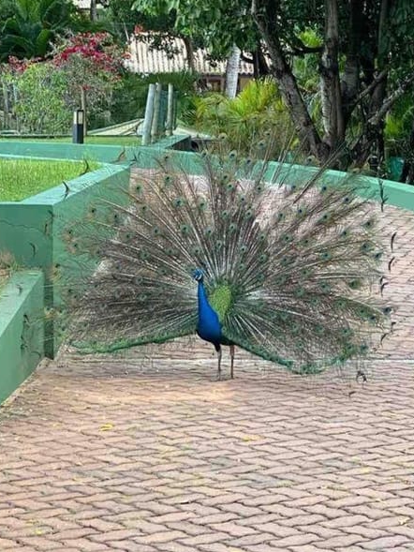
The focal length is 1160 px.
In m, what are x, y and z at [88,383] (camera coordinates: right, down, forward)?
(-0.81, 0.74, 8.00)

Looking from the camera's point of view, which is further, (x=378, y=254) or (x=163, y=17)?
(x=163, y=17)

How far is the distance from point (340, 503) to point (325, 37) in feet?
47.3

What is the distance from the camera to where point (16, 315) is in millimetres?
7462

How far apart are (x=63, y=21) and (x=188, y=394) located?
25.9 metres

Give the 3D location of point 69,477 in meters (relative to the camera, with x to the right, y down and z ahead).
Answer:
(-0.69, 1.02, 5.87)

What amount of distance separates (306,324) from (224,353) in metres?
1.23

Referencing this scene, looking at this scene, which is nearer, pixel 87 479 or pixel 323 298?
pixel 87 479

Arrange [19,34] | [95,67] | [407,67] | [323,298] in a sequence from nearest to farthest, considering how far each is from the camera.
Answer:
[323,298] → [407,67] → [95,67] → [19,34]

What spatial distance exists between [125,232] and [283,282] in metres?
1.18

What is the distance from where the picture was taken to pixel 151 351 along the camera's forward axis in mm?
8872

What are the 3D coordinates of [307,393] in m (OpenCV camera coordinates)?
(0.67, 0.78, 7.80)

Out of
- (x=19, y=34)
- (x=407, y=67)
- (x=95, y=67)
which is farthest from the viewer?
(x=19, y=34)

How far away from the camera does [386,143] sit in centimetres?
2271

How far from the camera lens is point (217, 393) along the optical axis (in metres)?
7.72

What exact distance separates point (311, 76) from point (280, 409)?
18909mm

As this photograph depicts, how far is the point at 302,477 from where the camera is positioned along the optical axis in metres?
5.93

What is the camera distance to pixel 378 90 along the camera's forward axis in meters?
20.2

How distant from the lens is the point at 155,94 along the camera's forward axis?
20.4 meters

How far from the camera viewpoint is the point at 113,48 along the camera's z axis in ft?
91.4

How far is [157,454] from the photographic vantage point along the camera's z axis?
6307 mm

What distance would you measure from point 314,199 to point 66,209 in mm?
1934

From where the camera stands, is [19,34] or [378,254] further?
[19,34]
